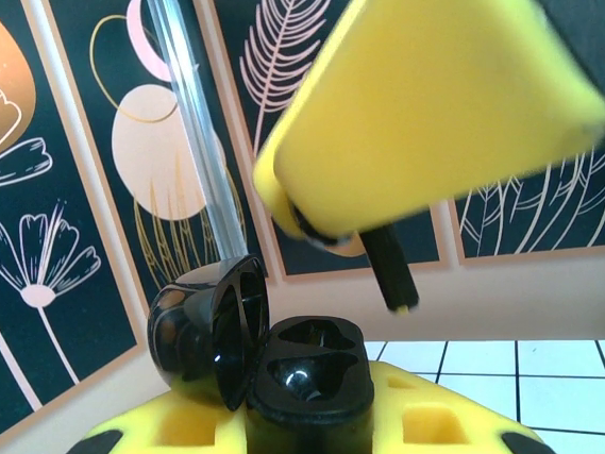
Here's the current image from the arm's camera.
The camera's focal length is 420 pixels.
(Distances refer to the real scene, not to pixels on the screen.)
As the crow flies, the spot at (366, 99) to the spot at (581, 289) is 28.4 in.
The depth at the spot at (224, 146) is 33.3 in.
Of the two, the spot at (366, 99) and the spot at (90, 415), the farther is the spot at (90, 415).
